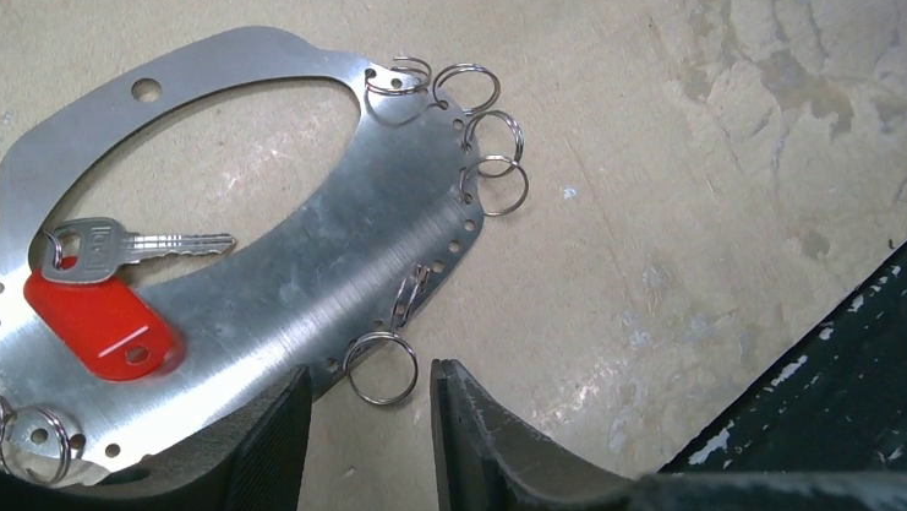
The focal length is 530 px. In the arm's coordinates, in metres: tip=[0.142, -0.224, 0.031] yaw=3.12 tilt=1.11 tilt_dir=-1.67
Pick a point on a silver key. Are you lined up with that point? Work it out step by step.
Silver key: pixel (110, 248)
Going straight down, the gripper lands at: (370, 374)
Error right in the picture ≈ -0.079 m
Error up in the picture ≈ 0.034 m
Picture right, in the arm's axes = (cos(yaw), sin(yaw)) = (cos(3.12), sin(3.12)) = (-1.000, 0.022)
Picture up, in the arm's axes = (-sin(yaw), cos(yaw)) = (-0.022, -1.000)
Move = error right × picture right + error up × picture up = -0.079 × (-1.000, 0.022) + 0.034 × (-0.022, -1.000) = (0.078, -0.036) m
New position = tip + move = (0.142, -0.224) + (0.078, -0.036) = (0.220, -0.260) m
Distance to move = √(0.078² + (-0.036)²) = 0.086 m
Lined up (within 0.02 m)? 0.086 ≥ 0.02, so no
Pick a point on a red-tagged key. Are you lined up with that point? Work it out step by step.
Red-tagged key: pixel (125, 344)
Going straight down, the gripper lands at: (370, 374)
Error right in the picture ≈ -0.067 m
Error up in the picture ≈ 0.005 m
Picture right, in the arm's axes = (cos(yaw), sin(yaw)) = (cos(3.12), sin(3.12)) = (-1.000, 0.022)
Picture up, in the arm's axes = (-sin(yaw), cos(yaw)) = (-0.022, -1.000)
Move = error right × picture right + error up × picture up = -0.067 × (-1.000, 0.022) + 0.005 × (-0.022, -1.000) = (0.067, -0.006) m
New position = tip + move = (0.142, -0.224) + (0.067, -0.006) = (0.209, -0.230) m
Distance to move = √(0.067² + (-0.006)²) = 0.067 m
Lined up (within 0.02 m)? 0.067 ≥ 0.02, so no
